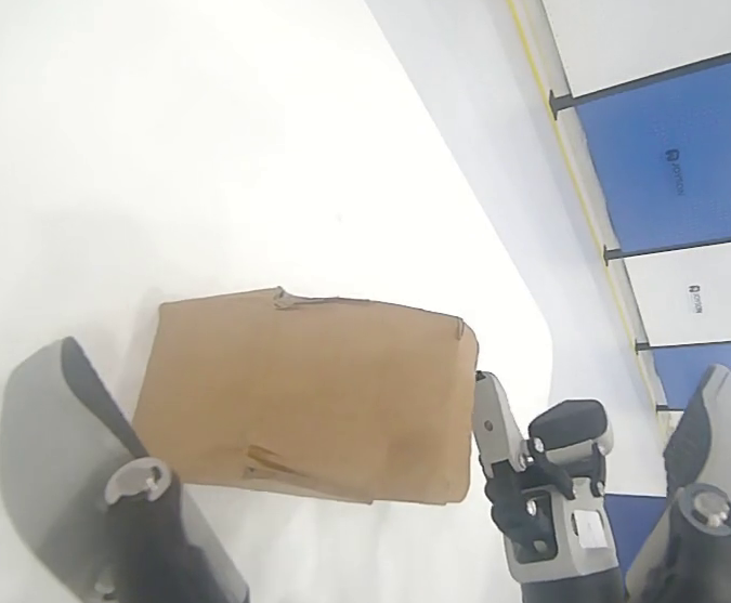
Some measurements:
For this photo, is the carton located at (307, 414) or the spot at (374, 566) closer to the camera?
The carton located at (307, 414).
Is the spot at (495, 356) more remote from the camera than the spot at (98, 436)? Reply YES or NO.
YES.
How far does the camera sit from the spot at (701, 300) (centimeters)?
Roughly 392.3 centimetres.
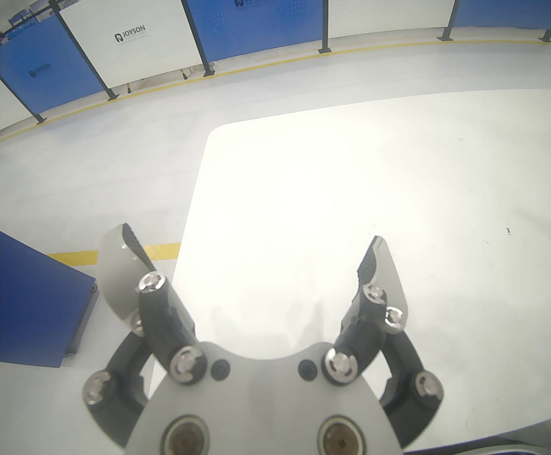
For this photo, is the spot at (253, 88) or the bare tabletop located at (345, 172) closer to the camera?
The bare tabletop located at (345, 172).
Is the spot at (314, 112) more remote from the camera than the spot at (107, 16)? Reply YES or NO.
NO.
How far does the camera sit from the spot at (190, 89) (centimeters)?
Roughly 245.0 centimetres.
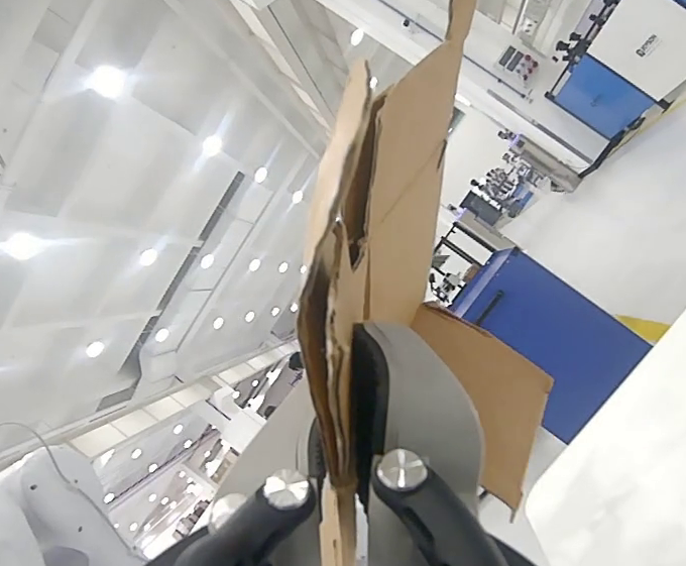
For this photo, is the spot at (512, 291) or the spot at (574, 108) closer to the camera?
The spot at (512, 291).
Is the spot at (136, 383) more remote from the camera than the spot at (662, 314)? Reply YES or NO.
YES.
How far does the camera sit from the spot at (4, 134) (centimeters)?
Roughly 341.0 centimetres.
